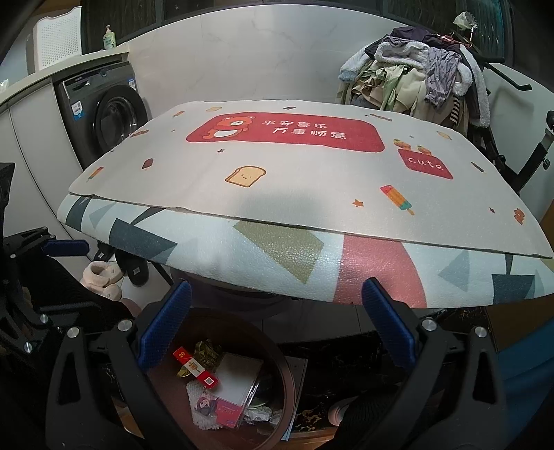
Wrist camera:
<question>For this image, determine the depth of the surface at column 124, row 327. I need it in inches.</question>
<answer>about 2.4 inches</answer>
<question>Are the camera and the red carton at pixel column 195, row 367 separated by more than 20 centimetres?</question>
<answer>yes</answer>
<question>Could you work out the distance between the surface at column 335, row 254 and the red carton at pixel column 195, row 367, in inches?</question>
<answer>about 11.9 inches</answer>
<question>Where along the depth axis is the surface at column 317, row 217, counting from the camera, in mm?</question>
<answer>about 205 millimetres</answer>
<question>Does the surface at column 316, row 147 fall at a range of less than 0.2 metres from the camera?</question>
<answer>no</answer>
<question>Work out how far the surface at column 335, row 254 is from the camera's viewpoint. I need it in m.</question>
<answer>about 0.177 metres</answer>
